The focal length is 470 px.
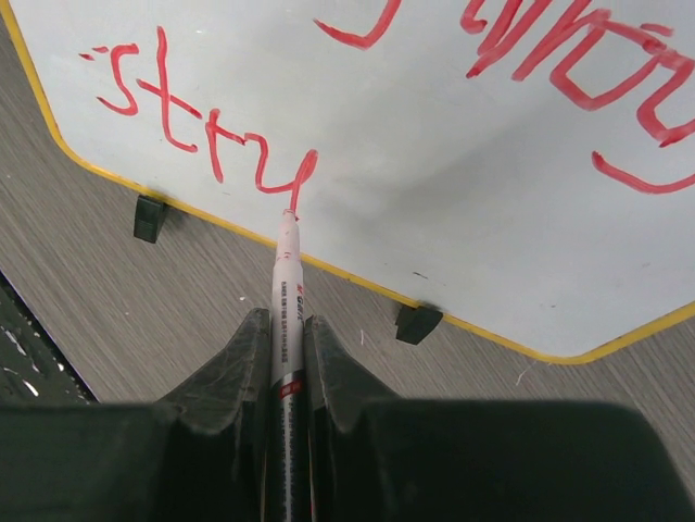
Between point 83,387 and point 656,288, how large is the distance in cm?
32.6

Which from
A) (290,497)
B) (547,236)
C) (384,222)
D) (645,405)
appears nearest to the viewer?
(290,497)

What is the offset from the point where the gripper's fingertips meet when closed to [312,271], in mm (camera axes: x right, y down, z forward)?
(-3, -14, 132)

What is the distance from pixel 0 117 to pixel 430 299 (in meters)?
0.282

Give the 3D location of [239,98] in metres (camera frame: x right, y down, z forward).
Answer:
(-0.041, -0.062, 0.175)

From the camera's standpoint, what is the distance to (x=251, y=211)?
9.09 inches

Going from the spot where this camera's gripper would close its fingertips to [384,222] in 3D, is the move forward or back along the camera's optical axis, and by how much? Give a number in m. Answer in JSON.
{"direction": "forward", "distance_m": 0.059}

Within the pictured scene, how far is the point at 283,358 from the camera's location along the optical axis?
0.125 meters

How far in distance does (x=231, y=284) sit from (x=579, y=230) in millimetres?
189

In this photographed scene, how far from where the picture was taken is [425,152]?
170 millimetres

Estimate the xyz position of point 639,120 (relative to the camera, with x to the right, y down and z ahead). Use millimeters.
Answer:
(80, -39, 138)

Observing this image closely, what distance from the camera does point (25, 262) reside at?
0.287 meters

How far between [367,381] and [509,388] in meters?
0.224

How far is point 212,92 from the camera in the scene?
177 mm

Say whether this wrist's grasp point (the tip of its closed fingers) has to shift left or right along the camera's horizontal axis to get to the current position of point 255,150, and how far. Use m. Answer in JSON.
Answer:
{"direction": "left", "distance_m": 0.020}

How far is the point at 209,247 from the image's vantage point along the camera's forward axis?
0.921ft

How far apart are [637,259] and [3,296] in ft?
1.164

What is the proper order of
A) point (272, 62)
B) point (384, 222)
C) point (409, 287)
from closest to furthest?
point (272, 62) → point (384, 222) → point (409, 287)

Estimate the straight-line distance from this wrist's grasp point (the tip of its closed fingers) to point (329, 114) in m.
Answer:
0.076

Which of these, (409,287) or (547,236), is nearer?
(547,236)

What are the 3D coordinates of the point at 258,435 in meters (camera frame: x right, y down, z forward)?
(-0.017, 0.034, 0.090)

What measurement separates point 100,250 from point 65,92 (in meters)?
0.111

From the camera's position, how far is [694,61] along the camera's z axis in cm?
12.3

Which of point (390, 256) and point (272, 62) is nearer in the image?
point (272, 62)

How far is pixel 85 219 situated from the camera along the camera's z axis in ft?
0.920

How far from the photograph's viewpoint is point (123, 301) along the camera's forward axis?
0.949ft
